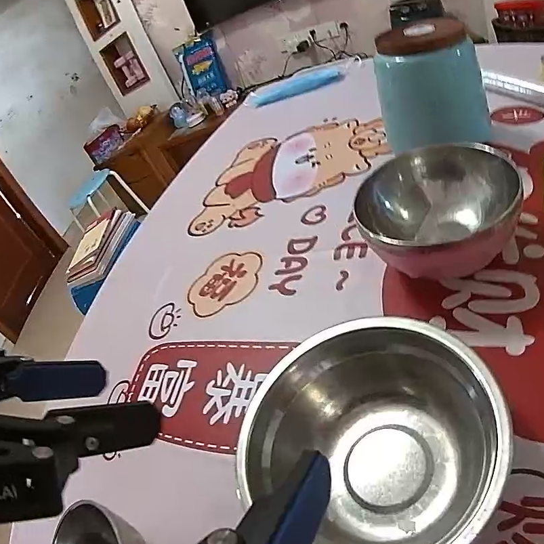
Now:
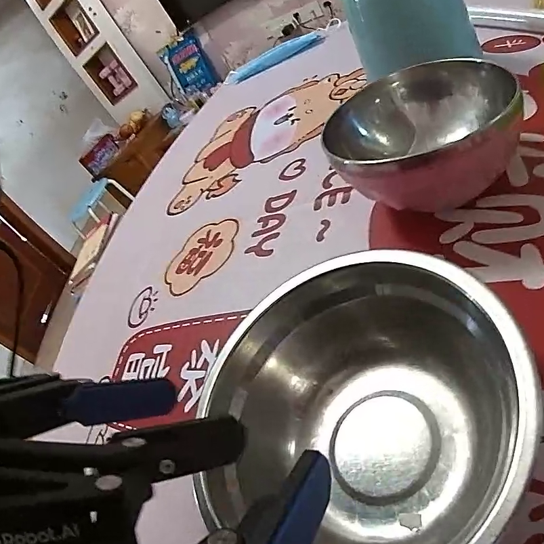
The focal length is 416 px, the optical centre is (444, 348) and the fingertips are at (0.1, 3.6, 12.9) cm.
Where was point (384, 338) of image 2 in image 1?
[394, 385]
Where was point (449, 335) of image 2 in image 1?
[447, 389]
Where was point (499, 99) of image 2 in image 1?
[504, 194]
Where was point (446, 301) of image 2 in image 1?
[446, 363]
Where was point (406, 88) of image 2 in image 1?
[425, 167]
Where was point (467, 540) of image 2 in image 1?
[451, 541]
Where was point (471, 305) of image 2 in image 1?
[467, 371]
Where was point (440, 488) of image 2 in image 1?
[431, 503]
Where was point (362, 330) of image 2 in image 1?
[376, 377]
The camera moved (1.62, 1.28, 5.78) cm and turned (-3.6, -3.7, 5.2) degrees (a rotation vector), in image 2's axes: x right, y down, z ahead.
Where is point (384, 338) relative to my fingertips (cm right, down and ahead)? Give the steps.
Match in image 1: (394, 385)
Lens distortion: small
Without the rotation = (394, 385) rotated by (3.6, 3.7, -5.2) degrees = (424, 362)
Disparity in x = 424 - 384 = 40 px
Pixels from centre = 424 - 444 = -20 px
Depth = (focal length × move right - pixels from centre × move ahead) / disparity = (416 × 1.62 - (-20) × 5.78) / 40 = (673.92 - (-115.6)) / 40 = 789.52 / 40 = 19.7 cm
Right of the camera = (x - centre x) × depth / focal length = (384 - 444) × 19.7 / 416 = -2.8 cm
Down from the camera = (y - centre y) × depth / focal length = (338 - 348) × 19.7 / 416 = -0.5 cm
From the fingertips = (right, down, depth) - fingertips = (-2.8, -0.5, 19.7) - (0.1, 3.6, 12.9) = (-2.9, -4.1, 6.8) cm
If I closed now, would that point be between the fingertips? no
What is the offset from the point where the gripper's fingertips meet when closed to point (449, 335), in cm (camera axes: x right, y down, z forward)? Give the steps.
Match in image 1: (447, 389)
Lens distortion: small
Without the rotation = (447, 389) rotated by (3.6, 3.7, -5.2) degrees = (476, 361)
Disparity in x = 476 - 449 = 27 px
Pixels from centre = 476 - 444 = 32 px
Depth = (focal length × move right - pixels from centre × move ahead) / disparity = (416 × 1.62 - 32 × 5.78) / 27 = (673.92 - 184.96) / 27 = 488.96 / 27 = 18.1 cm
Right of the camera = (x - centre x) × depth / focal length = (449 - 444) × 18.1 / 416 = 0.2 cm
Down from the camera = (y - centre y) × depth / focal length = (335 - 348) × 18.1 / 416 = -0.6 cm
From the fingertips = (right, down, depth) - fingertips = (0.2, -0.6, 18.1) - (0.1, 3.6, 12.9) = (0.1, -4.2, 5.2) cm
If I closed now, would that point be between the fingertips? no
